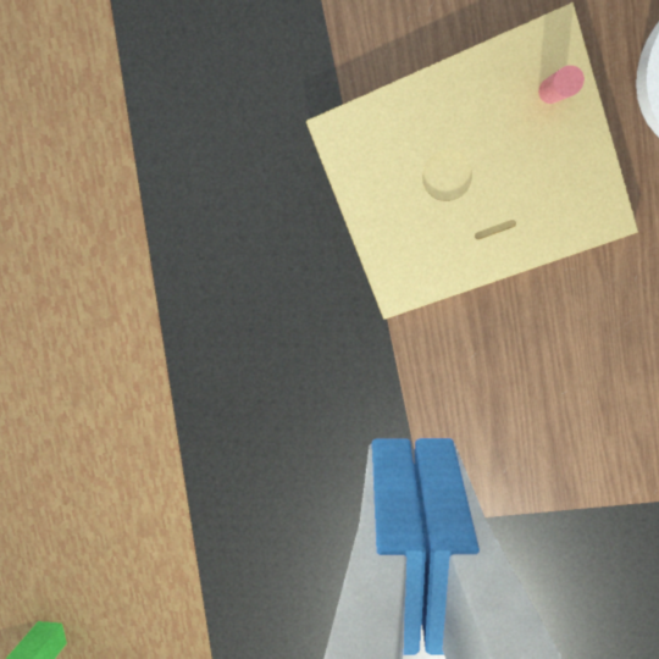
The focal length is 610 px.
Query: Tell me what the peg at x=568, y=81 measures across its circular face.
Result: 17 mm
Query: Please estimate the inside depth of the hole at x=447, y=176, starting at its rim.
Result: 4 mm
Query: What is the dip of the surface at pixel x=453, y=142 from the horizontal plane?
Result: 0 deg
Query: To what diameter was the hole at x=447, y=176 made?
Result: 37 mm
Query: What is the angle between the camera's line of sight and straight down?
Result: 20 deg
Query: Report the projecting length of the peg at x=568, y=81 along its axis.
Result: 68 mm
